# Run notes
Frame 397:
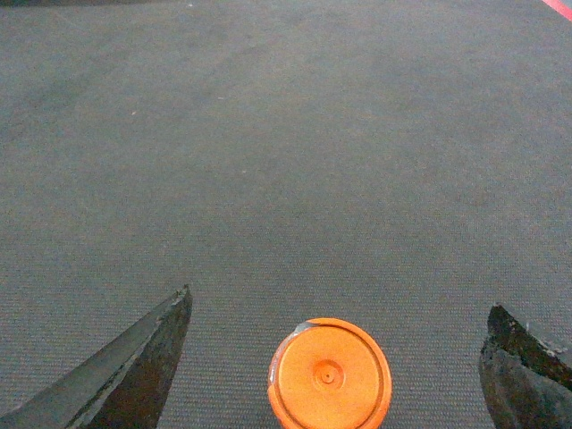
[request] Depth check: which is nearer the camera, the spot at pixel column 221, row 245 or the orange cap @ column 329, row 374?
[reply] the orange cap @ column 329, row 374
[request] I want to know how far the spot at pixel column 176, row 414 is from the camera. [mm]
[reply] 193 mm
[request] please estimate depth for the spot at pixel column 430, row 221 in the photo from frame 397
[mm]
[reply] 283 mm
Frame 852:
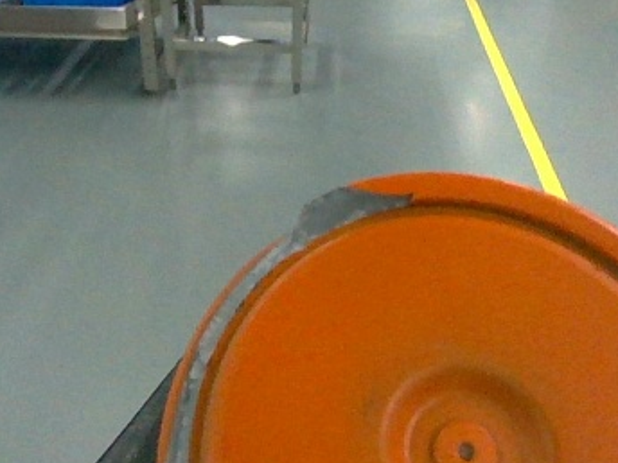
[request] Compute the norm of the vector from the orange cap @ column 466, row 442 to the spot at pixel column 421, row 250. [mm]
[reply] 21 mm
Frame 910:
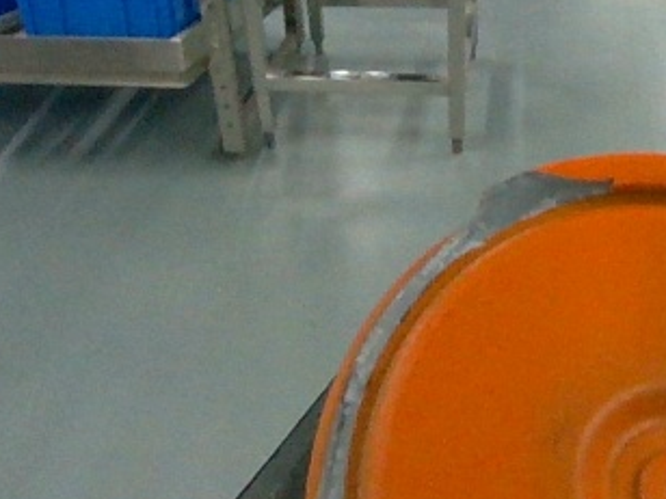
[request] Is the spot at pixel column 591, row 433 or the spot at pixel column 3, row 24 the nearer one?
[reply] the spot at pixel column 591, row 433
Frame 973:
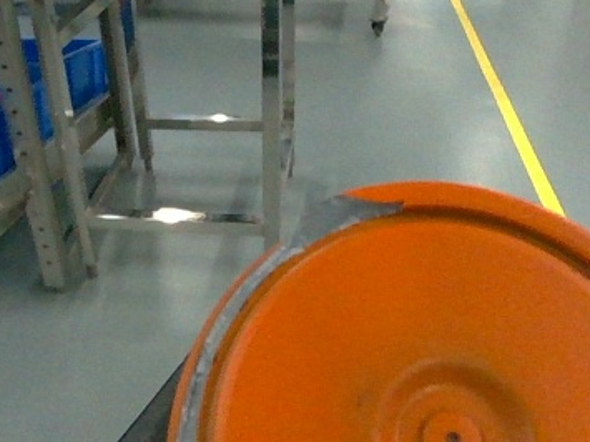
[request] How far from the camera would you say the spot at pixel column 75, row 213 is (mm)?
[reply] 1612 mm
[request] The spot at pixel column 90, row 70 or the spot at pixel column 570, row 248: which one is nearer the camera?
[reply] the spot at pixel column 570, row 248
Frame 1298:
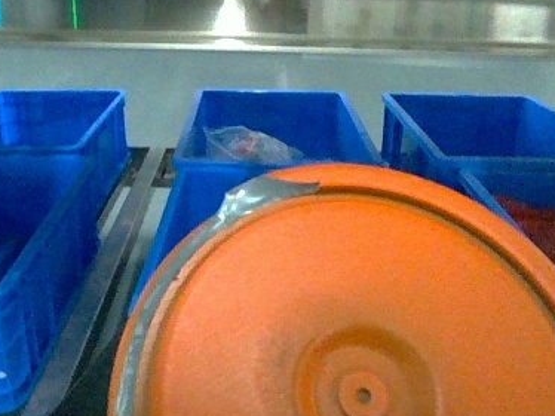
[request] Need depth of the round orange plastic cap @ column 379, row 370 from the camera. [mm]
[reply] 76 mm
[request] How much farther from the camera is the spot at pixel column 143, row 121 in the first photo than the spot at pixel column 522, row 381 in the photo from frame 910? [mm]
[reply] 326 mm
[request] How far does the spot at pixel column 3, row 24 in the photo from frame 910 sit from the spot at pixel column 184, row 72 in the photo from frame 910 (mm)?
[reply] 458 mm
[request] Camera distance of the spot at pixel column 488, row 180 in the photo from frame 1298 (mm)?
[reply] 1013 mm
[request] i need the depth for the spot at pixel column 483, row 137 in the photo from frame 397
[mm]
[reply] 363 mm
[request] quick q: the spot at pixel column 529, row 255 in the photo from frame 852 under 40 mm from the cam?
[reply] no
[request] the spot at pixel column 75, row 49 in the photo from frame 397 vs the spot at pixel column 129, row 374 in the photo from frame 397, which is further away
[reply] the spot at pixel column 75, row 49 in the photo from frame 397
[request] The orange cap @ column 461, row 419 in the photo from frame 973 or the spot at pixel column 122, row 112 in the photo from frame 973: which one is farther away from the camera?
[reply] the spot at pixel column 122, row 112 in the photo from frame 973
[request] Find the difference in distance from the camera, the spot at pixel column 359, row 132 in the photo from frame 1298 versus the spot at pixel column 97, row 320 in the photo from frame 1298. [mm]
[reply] 281 mm
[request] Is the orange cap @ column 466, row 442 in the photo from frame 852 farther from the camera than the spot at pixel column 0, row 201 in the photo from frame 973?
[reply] no
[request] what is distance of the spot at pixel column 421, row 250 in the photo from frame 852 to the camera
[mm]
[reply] 76 mm
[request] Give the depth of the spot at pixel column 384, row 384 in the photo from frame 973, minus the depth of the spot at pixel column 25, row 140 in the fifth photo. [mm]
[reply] -1271 mm
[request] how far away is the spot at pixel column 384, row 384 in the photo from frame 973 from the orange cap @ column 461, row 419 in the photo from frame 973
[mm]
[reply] 10 mm
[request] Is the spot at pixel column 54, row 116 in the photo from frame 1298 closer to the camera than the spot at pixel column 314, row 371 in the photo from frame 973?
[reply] no
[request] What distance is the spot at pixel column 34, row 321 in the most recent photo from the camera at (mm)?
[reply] 695 mm
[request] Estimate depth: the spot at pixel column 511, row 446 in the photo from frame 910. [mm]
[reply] 80 mm
